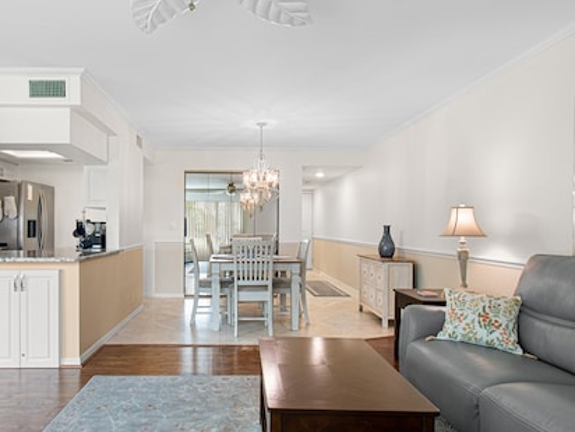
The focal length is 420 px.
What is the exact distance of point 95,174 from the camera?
4.70 metres

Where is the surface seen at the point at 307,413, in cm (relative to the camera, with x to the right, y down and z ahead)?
(7, 69, 147)

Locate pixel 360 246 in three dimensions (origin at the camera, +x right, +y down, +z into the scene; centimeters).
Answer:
(119, 53, 732)

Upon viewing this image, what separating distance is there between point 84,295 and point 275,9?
8.90ft

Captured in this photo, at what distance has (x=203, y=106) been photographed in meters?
4.52

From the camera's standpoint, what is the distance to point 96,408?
2.42 metres

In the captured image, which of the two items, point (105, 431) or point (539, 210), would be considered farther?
point (539, 210)

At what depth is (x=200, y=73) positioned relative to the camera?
141 inches

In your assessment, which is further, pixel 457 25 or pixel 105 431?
pixel 457 25

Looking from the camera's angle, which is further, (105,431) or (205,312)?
(205,312)

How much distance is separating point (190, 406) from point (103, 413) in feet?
1.72

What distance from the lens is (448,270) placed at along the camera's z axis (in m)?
4.50

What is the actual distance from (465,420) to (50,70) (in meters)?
3.74

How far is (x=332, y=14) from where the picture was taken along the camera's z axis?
8.84 ft

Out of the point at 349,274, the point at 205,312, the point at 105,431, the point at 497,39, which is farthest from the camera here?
the point at 349,274

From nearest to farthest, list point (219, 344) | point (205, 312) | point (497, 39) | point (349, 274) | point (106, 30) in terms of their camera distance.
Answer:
1. point (106, 30)
2. point (497, 39)
3. point (219, 344)
4. point (205, 312)
5. point (349, 274)

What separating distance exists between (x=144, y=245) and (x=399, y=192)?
390 cm

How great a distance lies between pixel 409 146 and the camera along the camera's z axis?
5616mm

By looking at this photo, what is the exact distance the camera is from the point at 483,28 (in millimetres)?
3023

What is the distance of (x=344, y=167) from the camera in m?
7.48

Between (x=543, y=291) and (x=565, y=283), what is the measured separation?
5.8 inches

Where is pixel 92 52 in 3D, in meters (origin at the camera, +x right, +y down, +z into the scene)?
(-1.46, -1.22, 3.04)

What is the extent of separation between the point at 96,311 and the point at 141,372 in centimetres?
93
